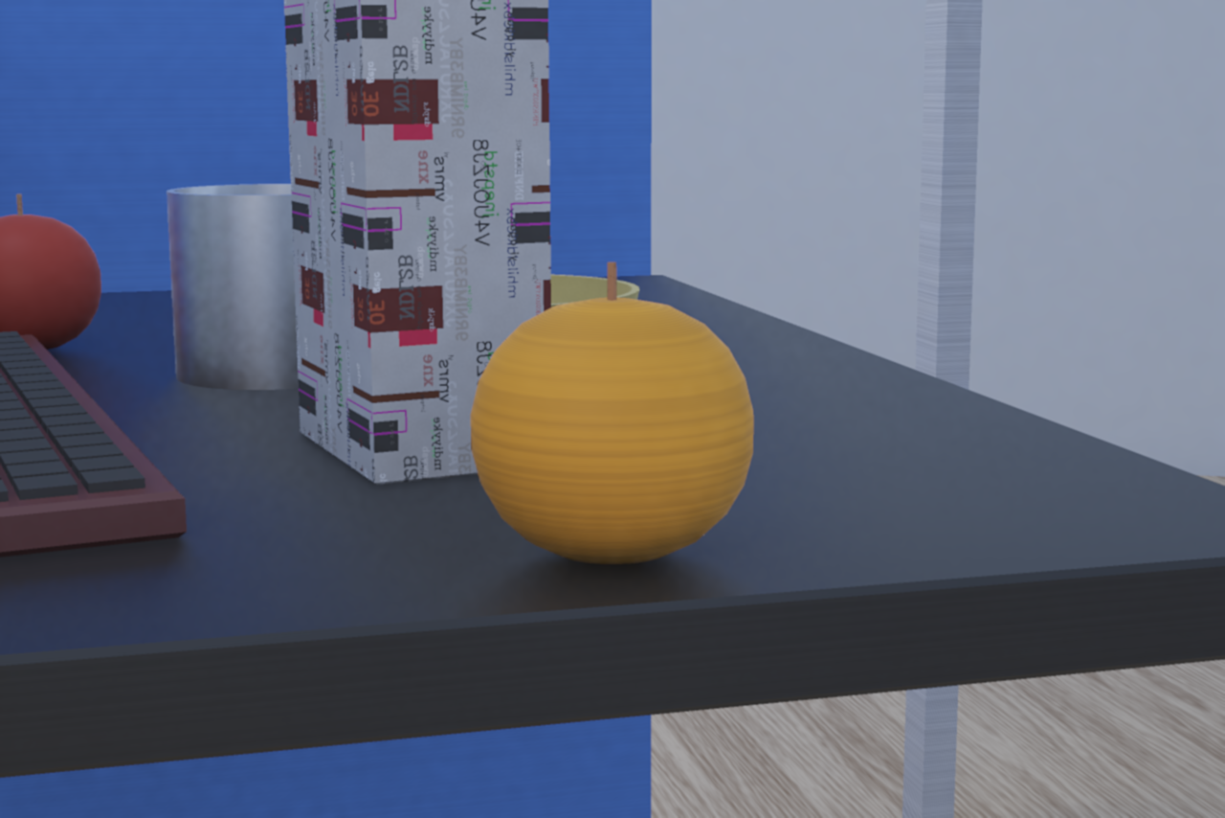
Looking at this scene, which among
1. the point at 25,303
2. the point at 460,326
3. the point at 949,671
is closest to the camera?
the point at 949,671

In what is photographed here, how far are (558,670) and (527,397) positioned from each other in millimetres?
70

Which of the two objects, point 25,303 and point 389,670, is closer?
point 389,670

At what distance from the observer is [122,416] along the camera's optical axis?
689mm

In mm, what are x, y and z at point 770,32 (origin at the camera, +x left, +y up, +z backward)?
(-368, 874, -4011)

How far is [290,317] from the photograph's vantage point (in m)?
0.744

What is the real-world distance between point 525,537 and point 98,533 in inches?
4.93

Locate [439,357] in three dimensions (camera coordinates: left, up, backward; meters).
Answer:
(0.057, 0.017, -0.570)

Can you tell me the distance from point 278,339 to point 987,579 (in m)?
0.381

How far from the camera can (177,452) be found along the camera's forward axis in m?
0.620

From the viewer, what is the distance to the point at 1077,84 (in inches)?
152.56

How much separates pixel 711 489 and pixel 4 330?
1.623ft

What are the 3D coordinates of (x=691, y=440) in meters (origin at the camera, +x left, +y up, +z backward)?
(-0.020, -0.008, -0.442)

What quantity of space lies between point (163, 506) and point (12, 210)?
2.358ft

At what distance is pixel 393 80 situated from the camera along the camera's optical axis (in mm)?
548

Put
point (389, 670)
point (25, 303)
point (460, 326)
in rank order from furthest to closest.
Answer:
point (25, 303), point (460, 326), point (389, 670)

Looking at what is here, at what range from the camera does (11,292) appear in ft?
2.684

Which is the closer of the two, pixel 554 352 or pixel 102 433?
pixel 554 352

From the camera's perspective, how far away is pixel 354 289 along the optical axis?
571 mm

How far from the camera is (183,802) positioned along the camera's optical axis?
4.090ft

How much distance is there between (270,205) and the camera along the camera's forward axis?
28.87 inches

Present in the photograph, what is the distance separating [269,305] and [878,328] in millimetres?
3428
